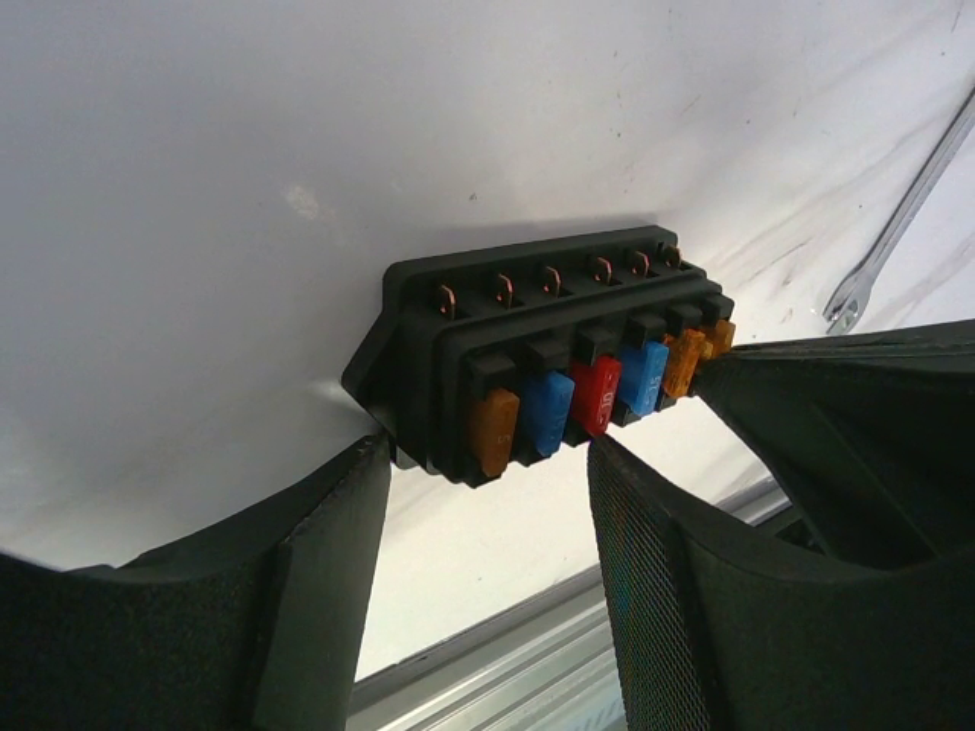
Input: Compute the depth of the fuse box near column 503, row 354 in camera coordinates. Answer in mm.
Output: 123 mm from the camera.
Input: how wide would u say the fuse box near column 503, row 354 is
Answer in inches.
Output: Close to 2.0 in.
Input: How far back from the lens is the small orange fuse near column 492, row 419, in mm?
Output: Somewhere near 120 mm.
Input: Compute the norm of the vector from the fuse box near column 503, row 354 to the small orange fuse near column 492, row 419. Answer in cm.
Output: Around 1.4 cm, point to point.
